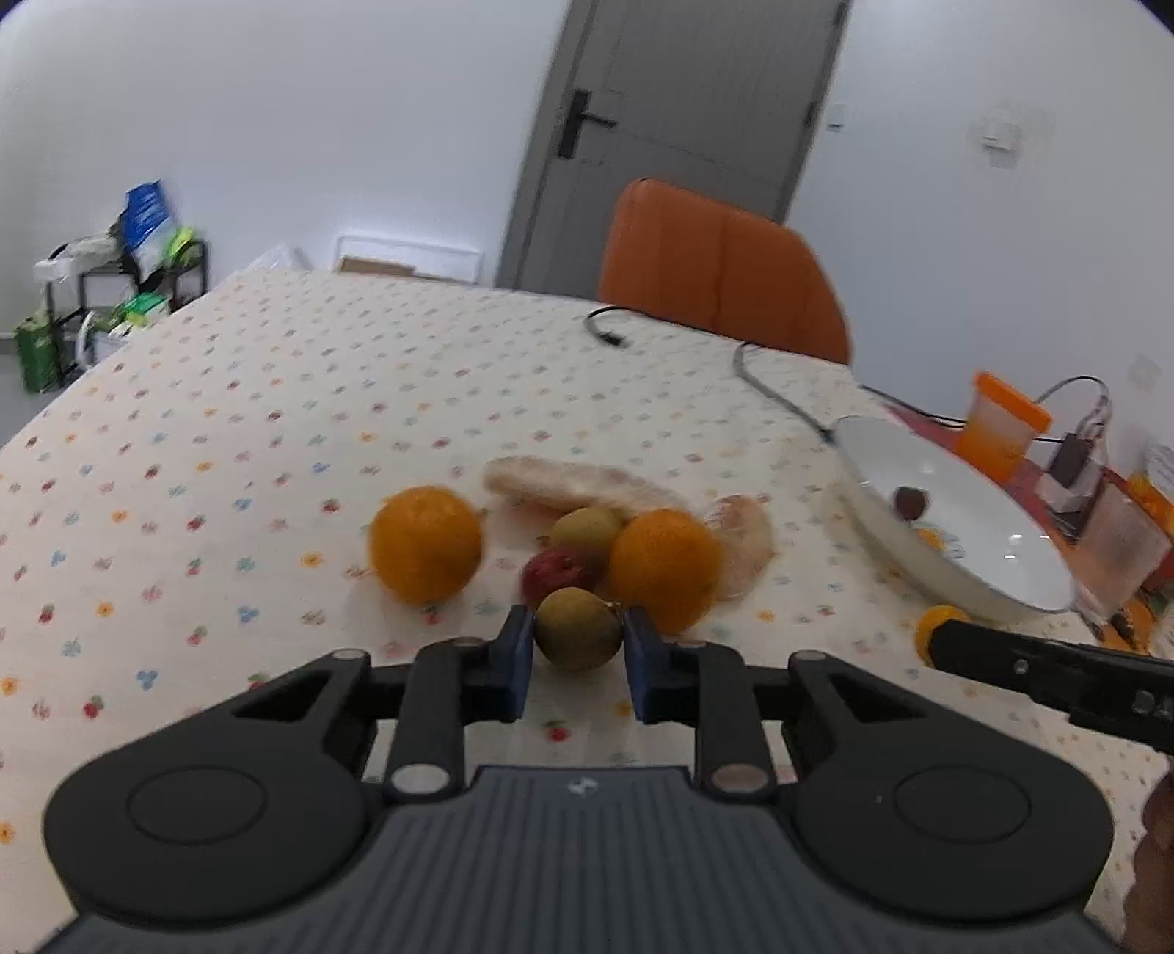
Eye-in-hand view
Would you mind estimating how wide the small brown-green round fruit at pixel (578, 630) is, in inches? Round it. 1in
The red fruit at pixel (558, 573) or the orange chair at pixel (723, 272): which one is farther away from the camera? the orange chair
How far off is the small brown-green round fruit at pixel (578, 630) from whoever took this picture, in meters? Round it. 0.14m
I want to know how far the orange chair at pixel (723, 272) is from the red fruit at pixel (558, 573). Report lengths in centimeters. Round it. 68cm
